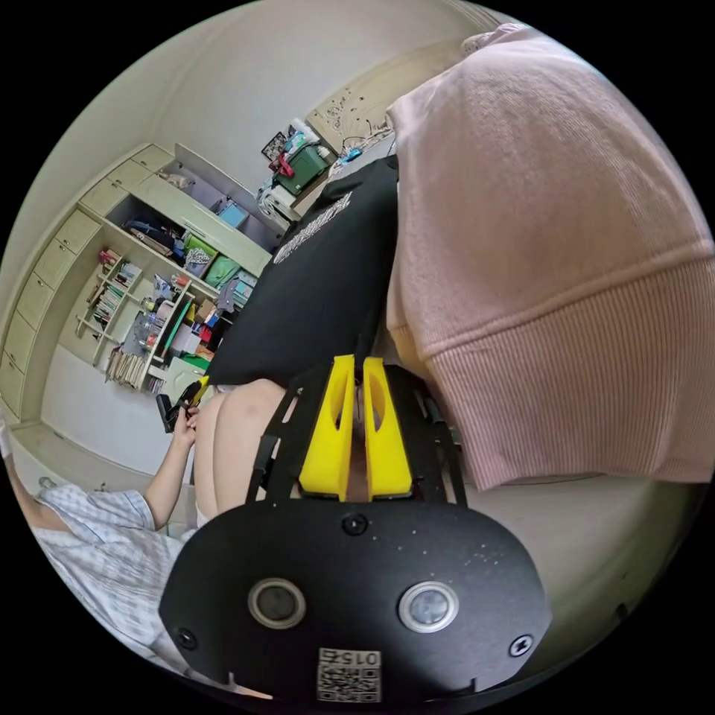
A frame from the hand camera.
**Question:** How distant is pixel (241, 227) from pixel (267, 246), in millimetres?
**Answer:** Best guess: 455mm.

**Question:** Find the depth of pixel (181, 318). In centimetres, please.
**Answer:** Roughly 159.6cm from the viewpoint.

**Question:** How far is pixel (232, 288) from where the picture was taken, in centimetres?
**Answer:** Estimated at 154.5cm.

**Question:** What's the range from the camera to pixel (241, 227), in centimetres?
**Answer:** Around 216.5cm.

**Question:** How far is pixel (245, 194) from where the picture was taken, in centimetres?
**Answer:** Roughly 180.7cm.

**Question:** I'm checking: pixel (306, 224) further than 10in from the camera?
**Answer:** Yes.

